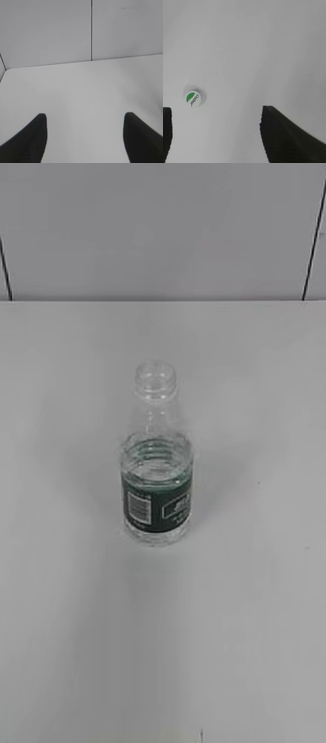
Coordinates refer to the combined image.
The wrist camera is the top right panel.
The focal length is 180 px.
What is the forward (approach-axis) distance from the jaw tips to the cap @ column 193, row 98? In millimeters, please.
188 millimeters
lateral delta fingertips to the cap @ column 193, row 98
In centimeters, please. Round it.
left 4 centimeters
